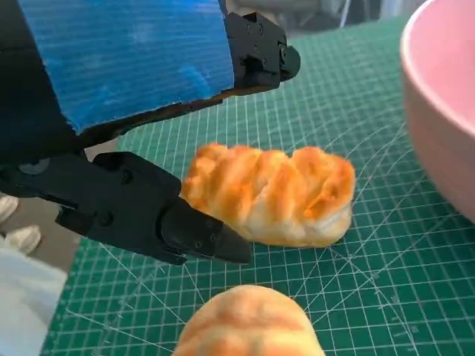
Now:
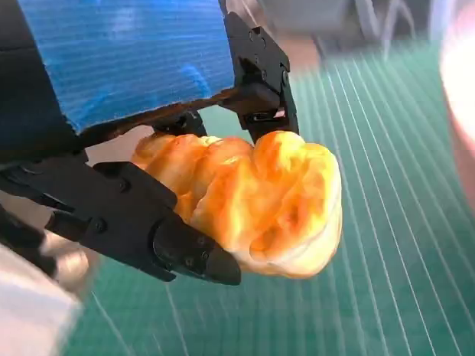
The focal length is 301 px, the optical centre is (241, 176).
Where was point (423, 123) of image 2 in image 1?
[377, 90]
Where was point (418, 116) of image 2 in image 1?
[374, 84]
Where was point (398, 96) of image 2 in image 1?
[356, 65]
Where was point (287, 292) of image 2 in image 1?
hidden
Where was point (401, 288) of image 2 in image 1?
[363, 225]
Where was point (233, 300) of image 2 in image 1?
hidden
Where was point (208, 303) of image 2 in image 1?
hidden
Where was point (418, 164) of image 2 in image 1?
[374, 125]
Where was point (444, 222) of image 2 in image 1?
[395, 172]
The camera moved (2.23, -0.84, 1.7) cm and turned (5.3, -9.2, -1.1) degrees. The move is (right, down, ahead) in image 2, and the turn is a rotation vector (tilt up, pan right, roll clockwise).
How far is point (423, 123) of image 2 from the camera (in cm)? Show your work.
Same point in image 1: (377, 90)
Lens distortion: small
With the camera's turn undone = (377, 90) rotated by (-5.3, 9.2, 1.1) degrees = (438, 116)
Parallax in x = 438 - 423 = 15 px
Pixels from centre = 438 - 241 = 197 px
Depth = (focal length * move right - pixels from centre * move ahead) / parallax = (301 * 2.23 - 197 * 1.7) / 15 = (671.23 - 334.9) / 15 = 336.33 / 15 = 22.4 cm
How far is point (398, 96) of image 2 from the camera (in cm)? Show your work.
Same point in image 1: (356, 65)
Lens distortion: small
With the camera's turn undone = (356, 65) rotated by (-5.3, 9.2, 1.1) degrees = (413, 91)
Parallax in x = 413 - 398 = 15 px
Pixels from centre = 413 - 241 = 172 px
Depth = (focal length * move right - pixels from centre * move ahead) / parallax = (301 * 2.23 - 172 * 1.7) / 15 = (671.23 - 292.4) / 15 = 378.83 / 15 = 25.3 cm
